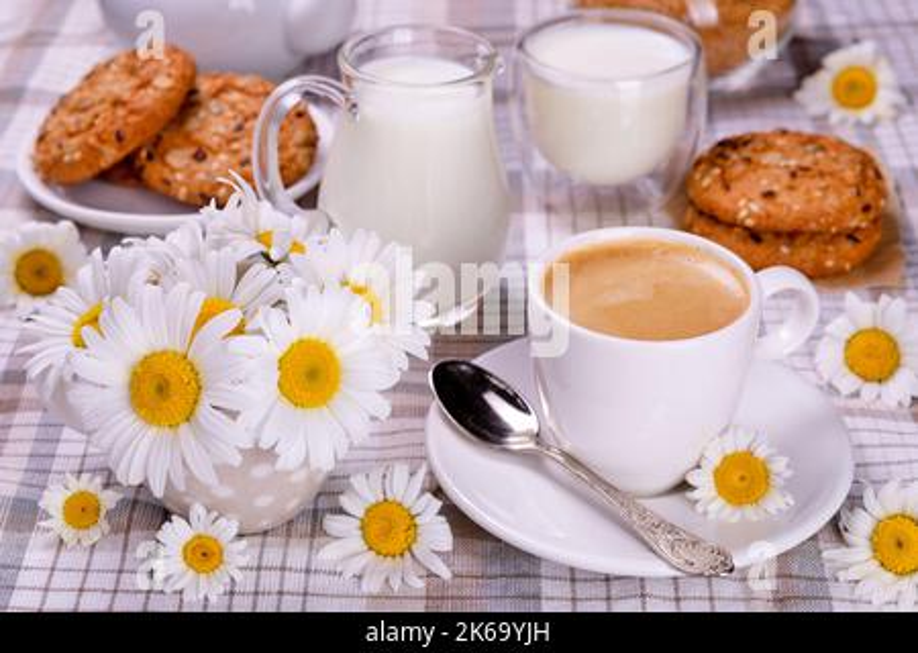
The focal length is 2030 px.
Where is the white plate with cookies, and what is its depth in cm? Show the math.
Pixel: (160, 143)
Endpoints: (21, 160), (331, 123)
Size in pixels = √((331 - 21)² + (160 - 123)²) = 312 px
Physical size ≈ 14.2 cm
Distance from the camera = focal length · physical size / size in pixels = 2030 · 14.2 / 312 = 92.4 cm
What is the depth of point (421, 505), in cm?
71.4
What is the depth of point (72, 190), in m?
0.936
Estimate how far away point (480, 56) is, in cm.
84.7
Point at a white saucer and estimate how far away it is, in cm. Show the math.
Pixel: (590, 523)
Endpoints: (447, 490), (851, 470)
Size in pixels = √((851 - 447)² + (490 - 470)²) = 404 px
Physical size ≈ 14.2 cm
Distance from the camera = focal length · physical size / size in pixels = 2030 · 14.2 / 404 = 71.4 cm
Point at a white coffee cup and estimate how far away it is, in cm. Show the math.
Pixel: (653, 378)
Endpoints: (547, 421), (817, 294)
Size in pixels = √((817 - 547)² + (421 - 294)²) = 298 px
Physical size ≈ 10.3 cm
Distance from the camera = focal length · physical size / size in pixels = 2030 · 10.3 / 298 = 70.2 cm
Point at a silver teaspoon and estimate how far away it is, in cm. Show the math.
Pixel: (521, 435)
Endpoints: (431, 370), (721, 574)
Size in pixels = √((721 - 431)² + (574 - 370)²) = 355 px
Physical size ≈ 12.9 cm
Distance from the camera = focal length · physical size / size in pixels = 2030 · 12.9 / 355 = 73.8 cm
